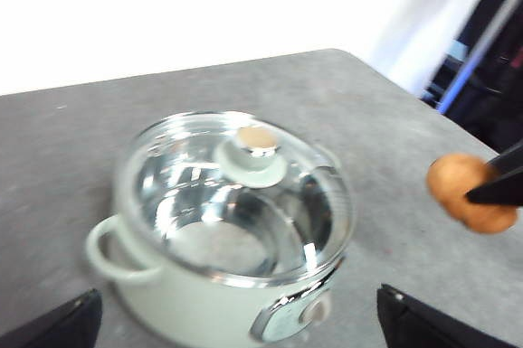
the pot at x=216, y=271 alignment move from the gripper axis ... left 1.9 centimetres, then down 8.7 centimetres
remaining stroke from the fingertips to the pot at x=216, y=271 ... 18.3 centimetres
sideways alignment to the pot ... left 1.9 centimetres
